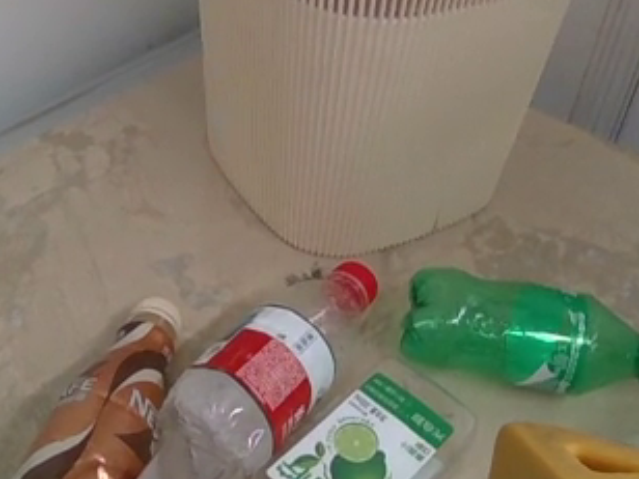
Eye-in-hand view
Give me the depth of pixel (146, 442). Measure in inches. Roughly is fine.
16
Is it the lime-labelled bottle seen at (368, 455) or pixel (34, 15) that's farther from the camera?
pixel (34, 15)
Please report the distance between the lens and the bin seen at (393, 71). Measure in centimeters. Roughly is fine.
47
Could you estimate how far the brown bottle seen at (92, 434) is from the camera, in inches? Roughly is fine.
15
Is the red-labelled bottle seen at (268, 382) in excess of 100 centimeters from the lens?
nope
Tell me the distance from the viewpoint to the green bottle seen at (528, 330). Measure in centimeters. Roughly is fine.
49
